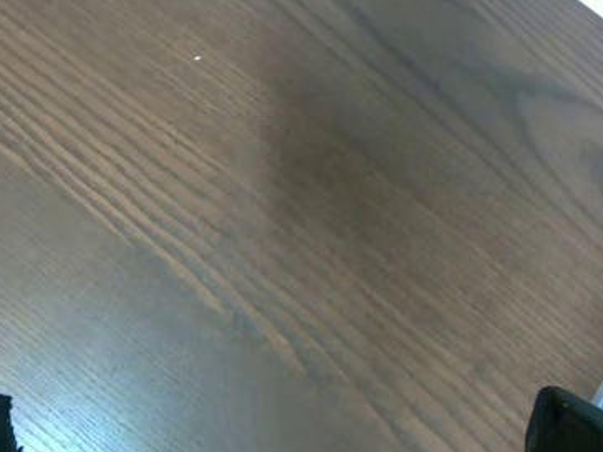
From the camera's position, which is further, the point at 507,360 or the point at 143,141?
the point at 507,360

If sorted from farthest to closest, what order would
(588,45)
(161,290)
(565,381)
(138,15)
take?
(588,45)
(565,381)
(138,15)
(161,290)

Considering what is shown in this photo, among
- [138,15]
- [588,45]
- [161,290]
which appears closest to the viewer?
[161,290]

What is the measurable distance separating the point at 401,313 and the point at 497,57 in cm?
21.1

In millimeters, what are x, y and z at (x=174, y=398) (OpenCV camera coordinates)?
(-80, 108, 332)

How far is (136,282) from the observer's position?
1.108 feet

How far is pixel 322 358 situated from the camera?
35.7cm

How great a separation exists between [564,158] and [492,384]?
179 mm

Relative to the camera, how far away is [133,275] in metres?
0.34

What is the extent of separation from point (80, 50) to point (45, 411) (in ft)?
0.77

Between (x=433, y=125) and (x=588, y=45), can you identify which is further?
(x=588, y=45)

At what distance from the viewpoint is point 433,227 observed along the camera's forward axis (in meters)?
0.39

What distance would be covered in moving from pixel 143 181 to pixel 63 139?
0.192 ft

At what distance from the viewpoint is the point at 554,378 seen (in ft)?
1.28

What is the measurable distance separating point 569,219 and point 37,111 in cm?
38.5

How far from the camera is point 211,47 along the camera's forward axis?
1.226ft

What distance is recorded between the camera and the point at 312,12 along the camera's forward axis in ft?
1.29

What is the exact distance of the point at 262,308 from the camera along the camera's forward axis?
35.3 centimetres

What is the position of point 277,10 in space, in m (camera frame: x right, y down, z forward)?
(-0.018, -0.156, 0.389)

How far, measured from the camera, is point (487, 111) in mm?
413

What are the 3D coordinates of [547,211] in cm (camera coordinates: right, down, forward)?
(18.0, -1.1, 41.1)

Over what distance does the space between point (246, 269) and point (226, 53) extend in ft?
0.50

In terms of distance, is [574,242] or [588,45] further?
[588,45]
